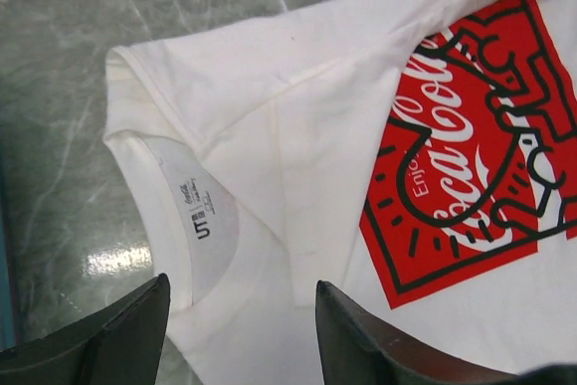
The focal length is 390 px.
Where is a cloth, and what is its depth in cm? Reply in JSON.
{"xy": [282, 136], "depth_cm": 32.8}
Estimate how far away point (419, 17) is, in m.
0.36
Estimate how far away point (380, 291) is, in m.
0.32
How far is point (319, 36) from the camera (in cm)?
34.3
